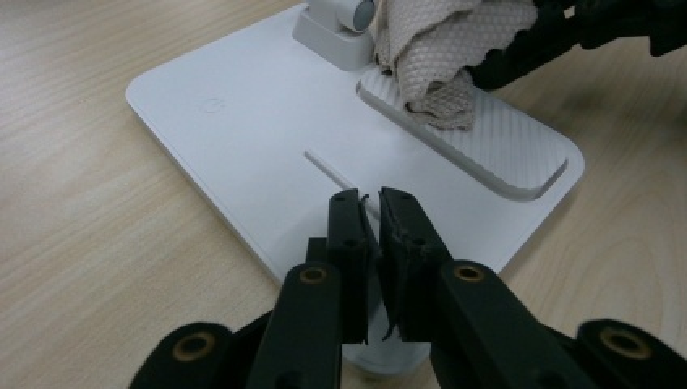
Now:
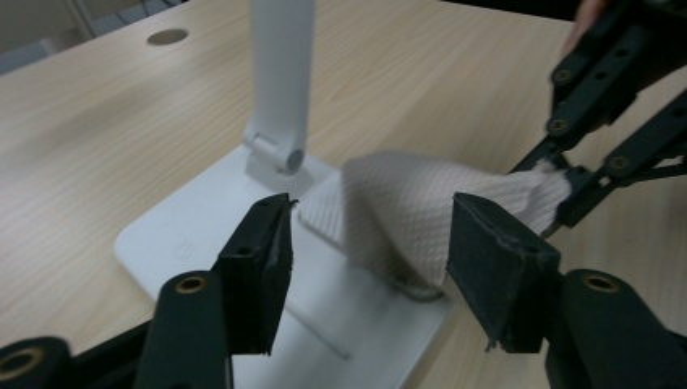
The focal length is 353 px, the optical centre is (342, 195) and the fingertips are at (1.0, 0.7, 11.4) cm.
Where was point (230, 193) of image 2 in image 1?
[272, 55]
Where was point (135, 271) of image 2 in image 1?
[151, 124]
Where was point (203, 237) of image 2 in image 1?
[235, 94]
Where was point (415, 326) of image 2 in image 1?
[510, 225]
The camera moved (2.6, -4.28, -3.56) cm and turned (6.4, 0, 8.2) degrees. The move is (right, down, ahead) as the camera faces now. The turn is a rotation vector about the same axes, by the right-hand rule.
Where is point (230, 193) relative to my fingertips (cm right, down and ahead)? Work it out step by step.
Same point in image 1: (272, 55)
Lens distortion: small
With the camera's turn undone = (272, 55) rotated by (-6.4, 0, -8.2) degrees = (259, 110)
Shift in y = 110 − 193 = -83 px
Pixels from centre = 110 − 195 = -85 px
Depth = (focal length × move down − pixels from centre × move ahead) / shift = (353 × (-4.28) − (-85) × (-3.56)) / (-83) = (-1510.84 − 302.6) / (-83) = -1813.44 / (-83) = 21.8 cm
Right of the camera = (x − centre x) × depth / focal length = (230 − 342) × 21.8 / 353 = -6.9 cm
Down from the camera = (y − centre y) × depth / focal length = (193 − 195) × 21.8 / 353 = -0.1 cm
Offset = (right, down, depth) − fingertips = (-6.9, -0.1, 21.8) − (1.0, 0.7, 11.4) = (-7.9, -0.8, 10.4) cm
Would the fingertips close on that exact spot? no
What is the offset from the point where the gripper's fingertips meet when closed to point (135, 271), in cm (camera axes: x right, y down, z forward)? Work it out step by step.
Same point in image 1: (151, 124)
Lens distortion: small
With the camera's turn undone = (151, 124) rotated by (-6.4, 0, -8.2) degrees = (148, 192)
Shift in y = 192 − 271 = -79 px
Pixels from centre = 192 − 195 = -3 px
Depth = (focal length × move down − pixels from centre × move ahead) / shift = (353 × (-4.28) − (-3) × (-3.56)) / (-79) = (-1510.84 − 10.68) / (-79) = -1521.52 / (-79) = 19.3 cm
Right of the camera ≈ -11.5 cm
Down from the camera ≈ 4.2 cm
Offset = (right, down, depth) − fingertips = (-11.5, 4.2, 19.3) − (1.0, 0.7, 11.4) = (-12.5, 3.5, 7.9) cm
Would the fingertips close on that exact spot? no
